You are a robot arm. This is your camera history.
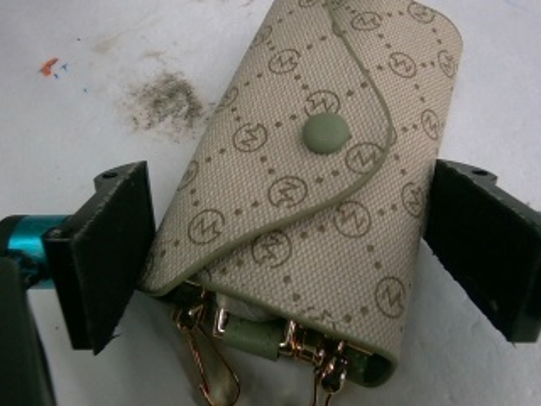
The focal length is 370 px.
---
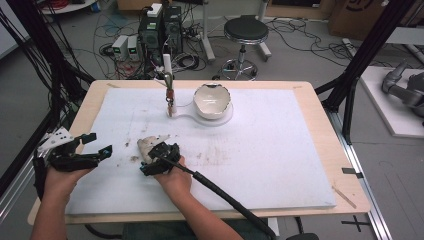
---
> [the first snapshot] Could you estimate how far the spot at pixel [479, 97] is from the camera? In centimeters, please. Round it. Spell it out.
thirteen centimetres
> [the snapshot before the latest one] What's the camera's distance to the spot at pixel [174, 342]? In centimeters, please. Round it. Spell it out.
nine centimetres
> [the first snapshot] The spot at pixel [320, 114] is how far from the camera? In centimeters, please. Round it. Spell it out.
eight centimetres
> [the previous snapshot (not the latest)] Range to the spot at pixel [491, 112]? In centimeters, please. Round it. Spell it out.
thirteen centimetres
